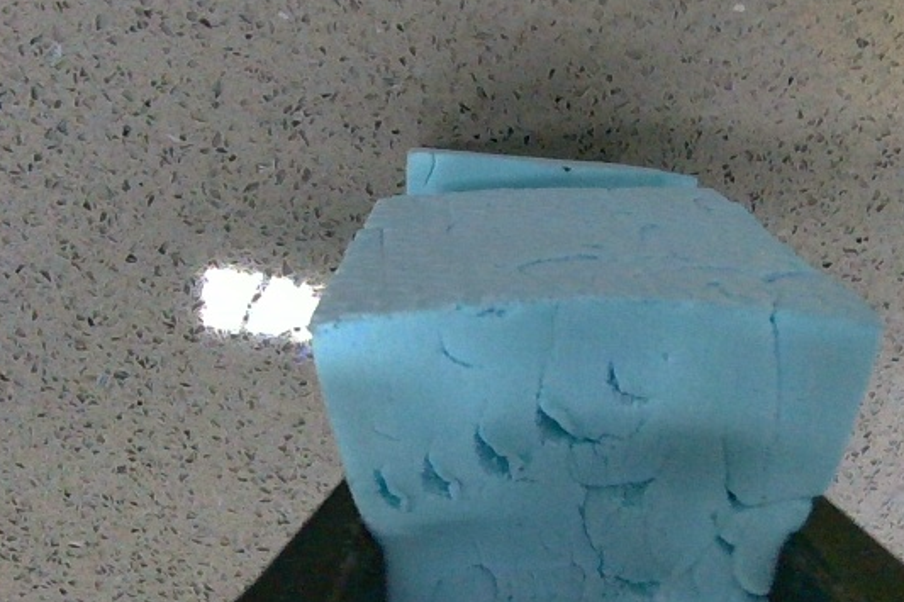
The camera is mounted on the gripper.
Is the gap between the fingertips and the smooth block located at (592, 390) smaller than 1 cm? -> no
